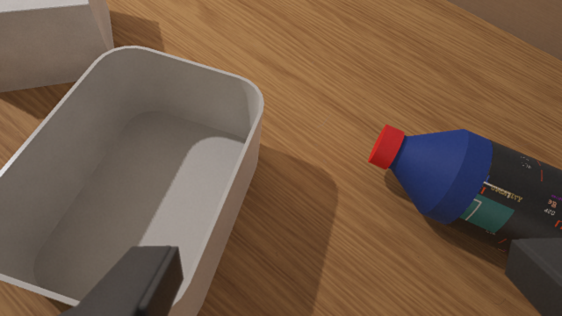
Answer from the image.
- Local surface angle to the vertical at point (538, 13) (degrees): 0
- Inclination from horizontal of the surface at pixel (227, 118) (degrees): 90
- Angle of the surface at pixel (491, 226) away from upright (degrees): 16
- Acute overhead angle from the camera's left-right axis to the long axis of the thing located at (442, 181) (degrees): 25
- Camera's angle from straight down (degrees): 32
